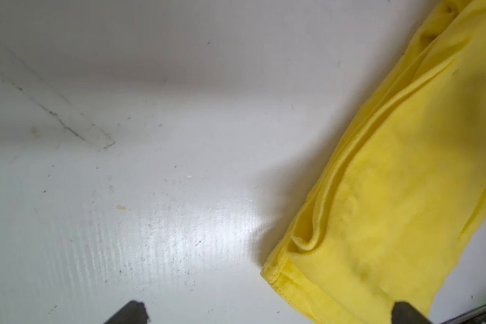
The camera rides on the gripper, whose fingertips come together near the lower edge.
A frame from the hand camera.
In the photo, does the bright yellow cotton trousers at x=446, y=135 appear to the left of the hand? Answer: no
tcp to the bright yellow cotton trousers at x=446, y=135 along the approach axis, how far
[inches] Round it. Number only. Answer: 7
